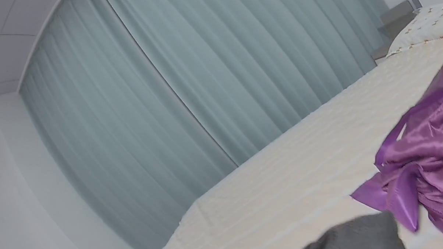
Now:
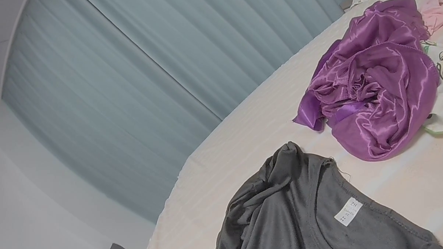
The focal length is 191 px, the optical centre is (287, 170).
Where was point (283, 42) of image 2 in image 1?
[311, 90]
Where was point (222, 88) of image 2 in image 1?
[242, 131]
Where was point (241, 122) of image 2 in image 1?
[263, 176]
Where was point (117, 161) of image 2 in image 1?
[120, 188]
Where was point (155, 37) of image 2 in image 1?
[179, 67]
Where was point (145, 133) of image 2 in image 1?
[154, 166]
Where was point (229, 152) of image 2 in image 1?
[247, 218]
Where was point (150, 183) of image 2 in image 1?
[151, 219]
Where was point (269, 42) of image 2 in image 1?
[297, 88]
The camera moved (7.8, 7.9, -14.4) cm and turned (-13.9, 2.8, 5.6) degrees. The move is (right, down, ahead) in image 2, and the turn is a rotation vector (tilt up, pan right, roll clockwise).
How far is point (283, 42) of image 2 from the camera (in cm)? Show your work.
Match in image 1: (311, 90)
Lens distortion: too large to triangulate
Estimated depth ≈ 128.3 cm
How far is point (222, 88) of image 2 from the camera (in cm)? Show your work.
Match in image 1: (242, 131)
Lens distortion: too large to triangulate
Estimated depth ≈ 139.3 cm
